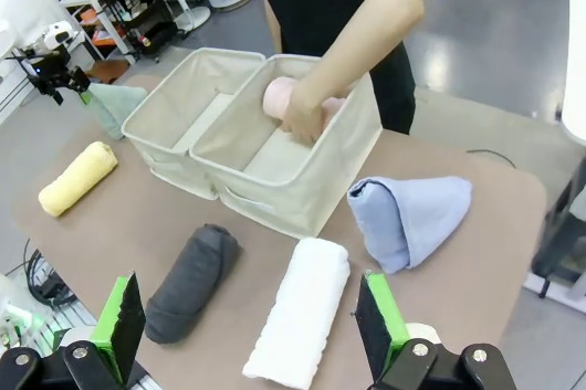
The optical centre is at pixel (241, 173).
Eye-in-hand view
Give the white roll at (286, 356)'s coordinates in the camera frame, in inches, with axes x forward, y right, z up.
18.5, 2.2, -9.0
